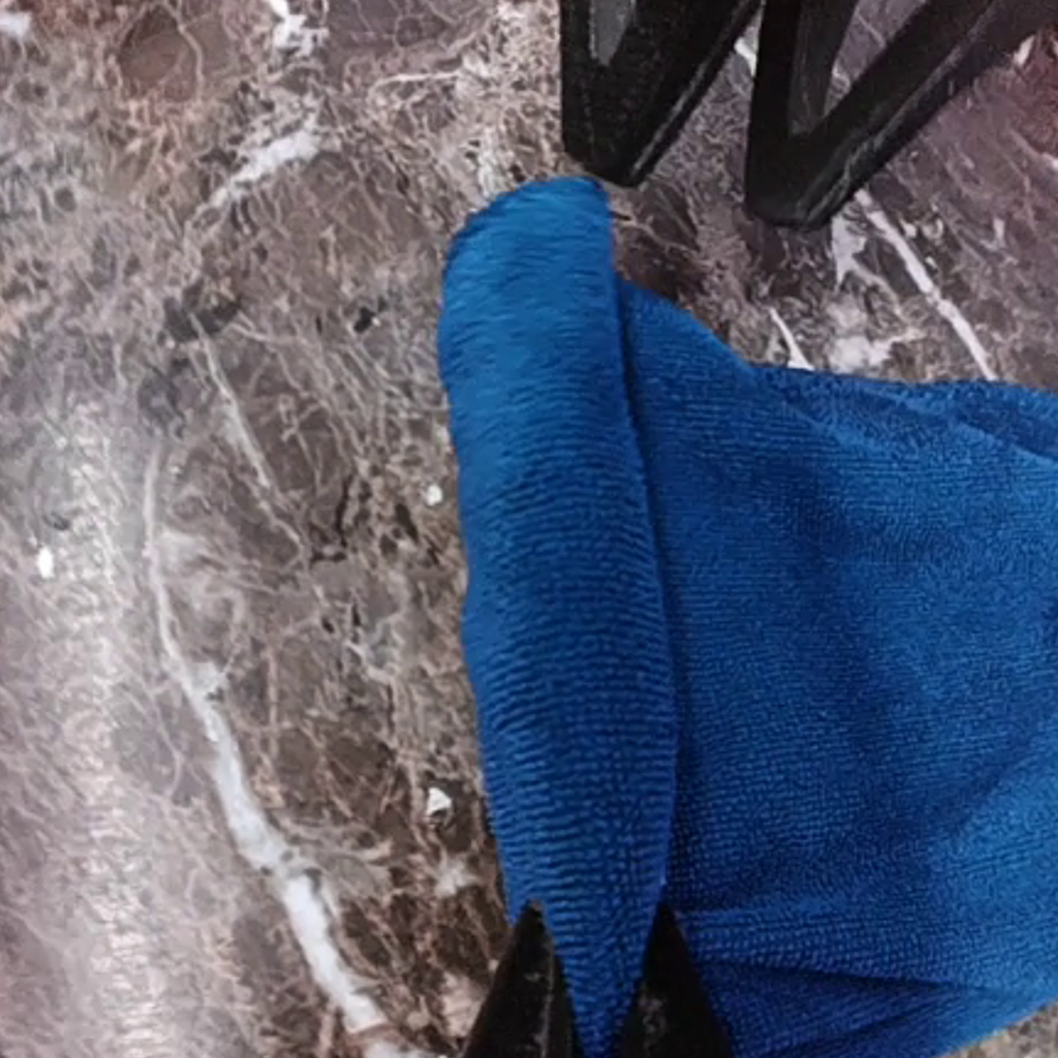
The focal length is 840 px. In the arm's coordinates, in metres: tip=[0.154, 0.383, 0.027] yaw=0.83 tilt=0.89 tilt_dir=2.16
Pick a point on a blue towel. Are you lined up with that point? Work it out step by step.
Blue towel: at (970, 695)
Spot straight below the gripper: (593, 934)
Gap right in the image ~ 0.071 m
Gap up in the image ~ 0.034 m
Image right, in the arm's axes = (cos(yaw), sin(yaw)) = (cos(0.83), sin(0.83)) = (0.675, 0.738)
Image up, in the arm's axes = (-sin(yaw), cos(yaw)) = (-0.738, 0.675)
Move = gap right * image right + gap up * image up = 0.071 * (0.675, 0.738) + 0.034 * (-0.738, 0.675) = (0.023, 0.075) m
Goal = tip + move = (0.154, 0.383) + (0.023, 0.075) = (0.177, 0.458) m
Length of the move = sqrt(0.023**2 + 0.075**2) = 0.078 m
Lined up (within 0.02 m)? 0.078 >= 0.02, so no
